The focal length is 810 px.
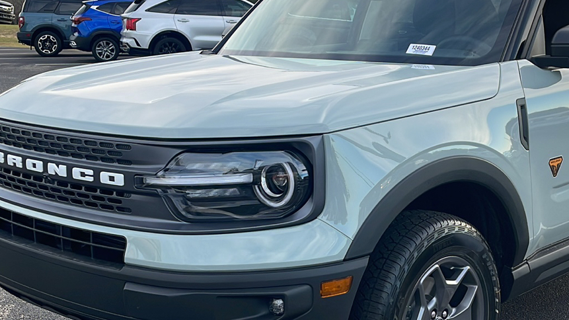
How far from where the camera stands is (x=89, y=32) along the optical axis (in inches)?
900

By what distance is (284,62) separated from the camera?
3.68m

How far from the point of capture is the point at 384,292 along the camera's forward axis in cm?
269

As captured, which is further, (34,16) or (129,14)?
(34,16)

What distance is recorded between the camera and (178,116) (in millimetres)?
2660

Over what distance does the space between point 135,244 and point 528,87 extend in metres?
1.72

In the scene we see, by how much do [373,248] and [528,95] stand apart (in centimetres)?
108

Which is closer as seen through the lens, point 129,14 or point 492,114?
point 492,114

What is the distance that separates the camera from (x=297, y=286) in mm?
2524

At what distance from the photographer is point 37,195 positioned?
3050mm

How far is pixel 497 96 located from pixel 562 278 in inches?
83.3

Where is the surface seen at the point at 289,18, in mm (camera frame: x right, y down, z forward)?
(27, -742, 4287)

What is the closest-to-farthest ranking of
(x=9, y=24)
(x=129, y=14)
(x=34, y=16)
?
(x=129, y=14)
(x=34, y=16)
(x=9, y=24)

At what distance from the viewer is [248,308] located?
254 cm

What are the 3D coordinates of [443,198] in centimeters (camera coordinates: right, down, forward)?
(64, 16, 324)

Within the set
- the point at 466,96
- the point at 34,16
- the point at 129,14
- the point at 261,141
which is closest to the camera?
the point at 261,141

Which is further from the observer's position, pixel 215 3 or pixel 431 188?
pixel 215 3

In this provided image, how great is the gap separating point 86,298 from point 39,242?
357 millimetres

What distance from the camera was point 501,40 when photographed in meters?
3.40

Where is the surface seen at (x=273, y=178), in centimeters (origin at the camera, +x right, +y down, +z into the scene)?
(-3, 6, 259)

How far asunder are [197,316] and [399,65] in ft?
4.71

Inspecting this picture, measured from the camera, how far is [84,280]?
2.76 m

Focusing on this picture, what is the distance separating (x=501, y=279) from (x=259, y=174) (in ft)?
4.42
